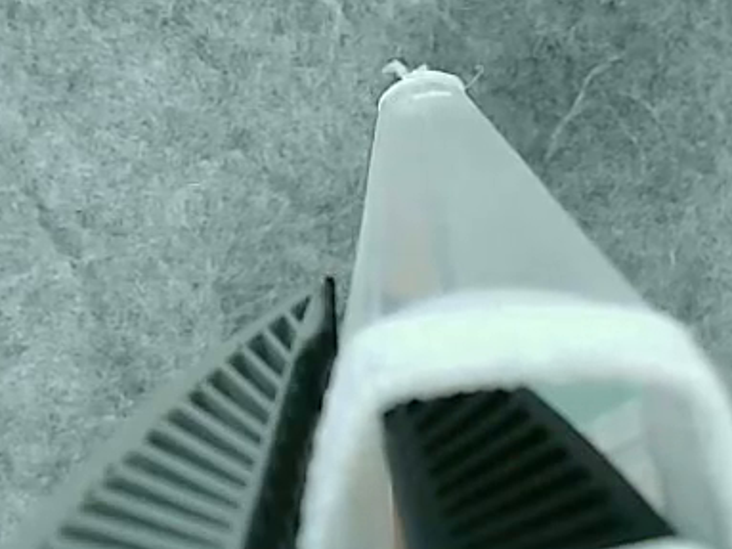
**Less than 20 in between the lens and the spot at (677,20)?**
yes

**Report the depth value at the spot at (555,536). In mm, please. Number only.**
87

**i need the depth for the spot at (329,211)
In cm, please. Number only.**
26.0

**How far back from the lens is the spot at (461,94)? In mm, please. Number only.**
257

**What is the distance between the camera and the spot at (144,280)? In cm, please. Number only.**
25.8

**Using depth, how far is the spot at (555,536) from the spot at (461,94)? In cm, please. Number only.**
18.8

